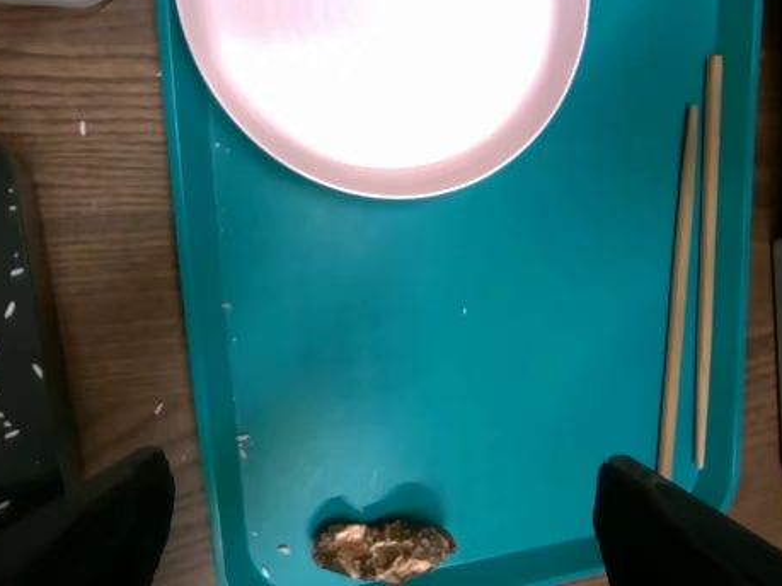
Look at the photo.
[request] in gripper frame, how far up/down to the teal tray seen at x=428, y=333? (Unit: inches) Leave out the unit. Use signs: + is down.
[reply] 3.1
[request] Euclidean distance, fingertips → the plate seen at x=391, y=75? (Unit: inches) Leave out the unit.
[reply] 8.3
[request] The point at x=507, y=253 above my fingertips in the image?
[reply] yes
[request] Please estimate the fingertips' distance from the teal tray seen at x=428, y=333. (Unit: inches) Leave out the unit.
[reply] 7.6
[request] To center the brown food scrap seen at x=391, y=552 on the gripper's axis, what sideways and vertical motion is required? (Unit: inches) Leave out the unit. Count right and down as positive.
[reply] (0.1, 6.7)
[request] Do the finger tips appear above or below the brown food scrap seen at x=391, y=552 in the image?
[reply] above
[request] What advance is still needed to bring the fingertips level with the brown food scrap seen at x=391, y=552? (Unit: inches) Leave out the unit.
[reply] 4.6
